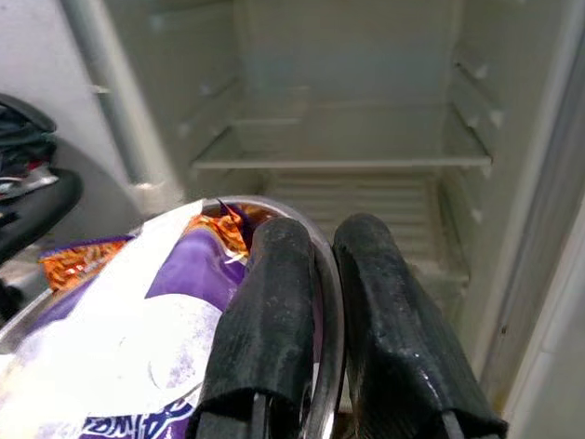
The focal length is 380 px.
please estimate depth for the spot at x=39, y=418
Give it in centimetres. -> The camera is separated from the spot at x=39, y=418 by 9.8 cm.
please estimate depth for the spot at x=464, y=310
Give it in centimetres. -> The camera is separated from the spot at x=464, y=310 by 47.2 cm.
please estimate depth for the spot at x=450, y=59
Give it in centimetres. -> The camera is separated from the spot at x=450, y=59 by 57.1 cm.
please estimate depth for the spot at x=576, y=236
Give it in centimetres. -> The camera is separated from the spot at x=576, y=236 by 30.6 cm.
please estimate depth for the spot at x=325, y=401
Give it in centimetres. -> The camera is separated from the spot at x=325, y=401 by 7.5 cm.
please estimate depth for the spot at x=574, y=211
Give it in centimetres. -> The camera is separated from the spot at x=574, y=211 by 29.6 cm.
